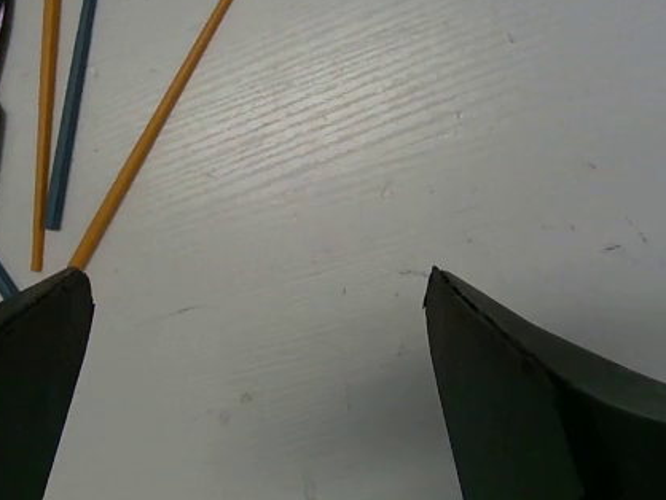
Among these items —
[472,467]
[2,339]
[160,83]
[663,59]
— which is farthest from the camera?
[160,83]

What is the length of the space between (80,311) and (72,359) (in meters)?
0.011

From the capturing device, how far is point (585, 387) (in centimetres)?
8.4

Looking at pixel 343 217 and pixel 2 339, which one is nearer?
pixel 2 339

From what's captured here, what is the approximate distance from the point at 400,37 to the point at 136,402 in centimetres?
22.0

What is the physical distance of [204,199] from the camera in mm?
301

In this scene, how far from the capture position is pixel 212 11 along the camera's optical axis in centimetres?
29.4

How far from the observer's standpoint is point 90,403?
0.316 metres

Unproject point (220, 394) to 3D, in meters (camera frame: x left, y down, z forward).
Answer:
(0.056, 0.071, 0.307)

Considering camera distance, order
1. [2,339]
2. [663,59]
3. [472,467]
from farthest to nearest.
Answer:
[663,59], [472,467], [2,339]

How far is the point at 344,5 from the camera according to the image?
0.942 feet

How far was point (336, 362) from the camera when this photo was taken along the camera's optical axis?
0.299 meters

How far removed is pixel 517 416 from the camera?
0.318 ft

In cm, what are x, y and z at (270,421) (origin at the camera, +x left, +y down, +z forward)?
(3.1, 8.3, 30.5)

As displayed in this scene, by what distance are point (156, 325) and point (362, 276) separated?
0.347 ft

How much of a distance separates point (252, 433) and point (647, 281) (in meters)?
0.193

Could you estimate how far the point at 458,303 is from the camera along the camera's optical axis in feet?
0.417

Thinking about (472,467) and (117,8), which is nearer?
(472,467)

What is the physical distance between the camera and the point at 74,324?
0.135 meters

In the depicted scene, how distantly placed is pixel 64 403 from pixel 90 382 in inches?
7.87

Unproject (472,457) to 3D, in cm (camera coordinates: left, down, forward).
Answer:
(-2.6, 3.8, 12.0)

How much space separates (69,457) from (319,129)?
21.3 centimetres

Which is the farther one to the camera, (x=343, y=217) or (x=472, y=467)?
(x=343, y=217)
